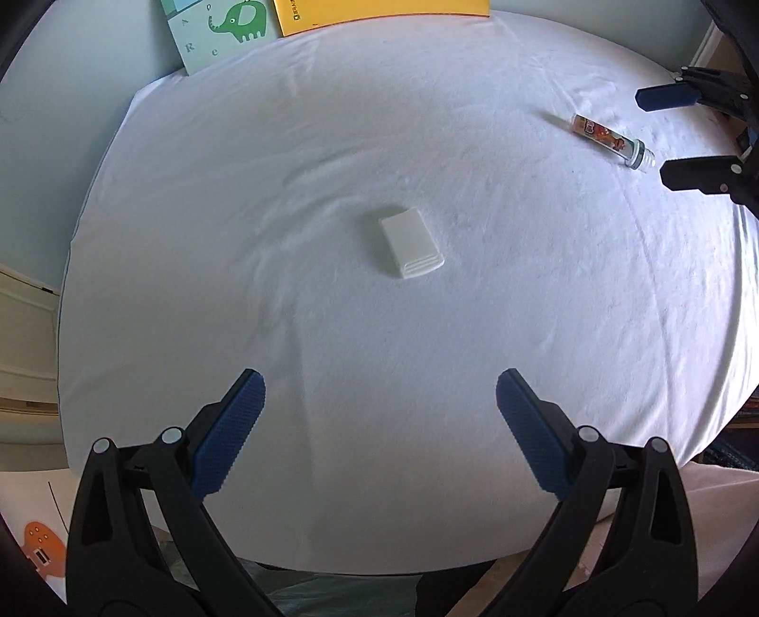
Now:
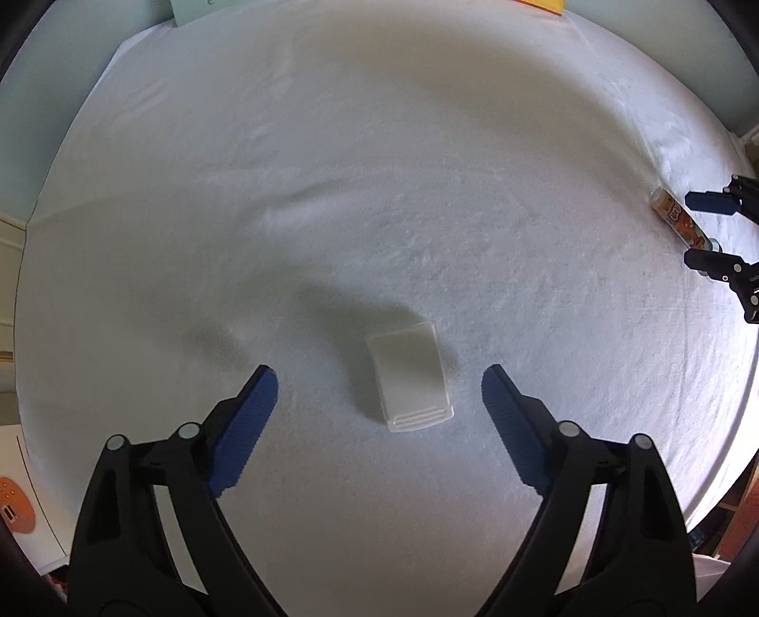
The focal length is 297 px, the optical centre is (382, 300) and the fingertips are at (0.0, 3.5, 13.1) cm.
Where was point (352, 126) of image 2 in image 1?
[351, 119]
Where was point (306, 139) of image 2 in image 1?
[322, 130]
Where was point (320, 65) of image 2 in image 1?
[320, 87]
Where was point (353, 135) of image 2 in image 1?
[353, 124]
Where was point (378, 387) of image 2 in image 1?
[391, 248]
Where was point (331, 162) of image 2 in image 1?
[342, 140]
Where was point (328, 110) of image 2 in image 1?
[333, 112]
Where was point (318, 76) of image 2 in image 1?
[320, 93]
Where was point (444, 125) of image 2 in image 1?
[408, 109]
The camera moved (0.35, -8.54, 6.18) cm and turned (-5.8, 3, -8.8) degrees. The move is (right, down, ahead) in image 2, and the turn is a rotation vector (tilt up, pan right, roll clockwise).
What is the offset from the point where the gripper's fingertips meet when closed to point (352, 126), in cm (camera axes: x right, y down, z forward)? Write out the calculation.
Same point in image 1: (351, 119)
Lens distortion: too large to triangulate
Depth ≈ 14.0 cm
Right of the camera ≈ -1.6 cm
Down from the camera ≈ -9.4 cm
Offset = (right, down, depth) - fingertips = (-1.6, -9.4, 14.0) - (0.0, 3.5, 13.1) = (-1.6, -12.9, 0.9) cm
Between the fingers? no
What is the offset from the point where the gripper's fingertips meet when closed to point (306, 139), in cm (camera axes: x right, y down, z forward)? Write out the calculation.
Same point in image 1: (322, 130)
Lens distortion: too large to triangulate
Depth ≈ 14.0 cm
Right of the camera ≈ -4.1 cm
Down from the camera ≈ -8.7 cm
Offset = (right, down, depth) - fingertips = (-4.1, -8.7, 14.0) - (0.0, 3.5, 13.1) = (-4.1, -12.2, 0.9) cm
Between the fingers? no
